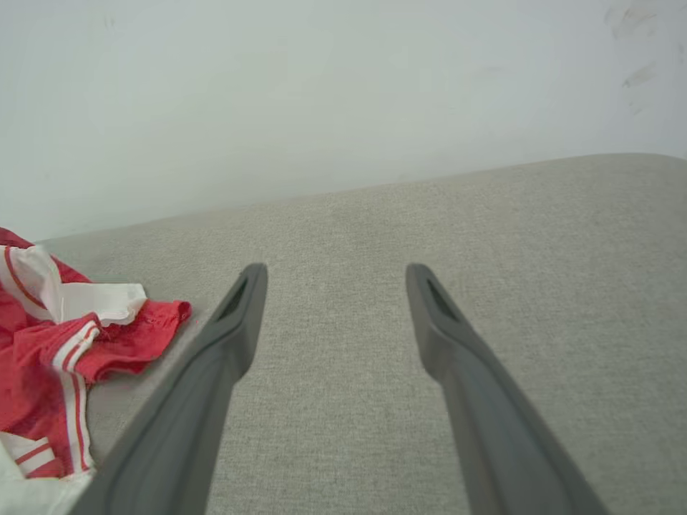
So how far is the surface at 433,307 from the surface at 343,168? No need to be exact.
22 inches.
Guess how far the surface at 604,242 is from the lens. No need to be exact.
11 inches.
Compute the depth of the surface at 454,43 in camera coordinates. No need to be exact.
19 inches.
Work out how far the surface at 433,307 is from the camera's viewpoint. No need to be exact.
4 inches.
What depth does the camera see the surface at 343,168 at? No need to be exact.
25 inches.
